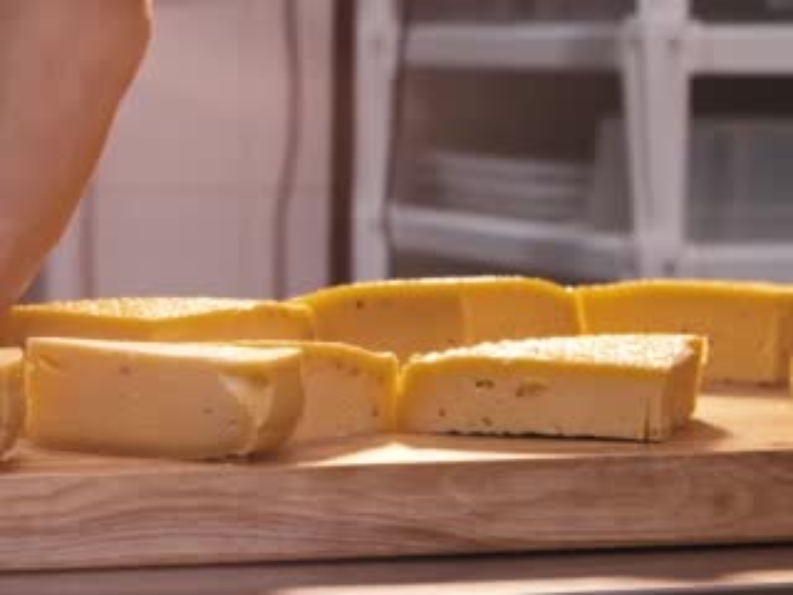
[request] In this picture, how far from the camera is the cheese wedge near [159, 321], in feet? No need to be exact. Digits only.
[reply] 5
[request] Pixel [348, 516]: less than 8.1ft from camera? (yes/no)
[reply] yes
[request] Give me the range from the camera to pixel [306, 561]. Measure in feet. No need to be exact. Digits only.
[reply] 5
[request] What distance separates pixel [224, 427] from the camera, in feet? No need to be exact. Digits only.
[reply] 5
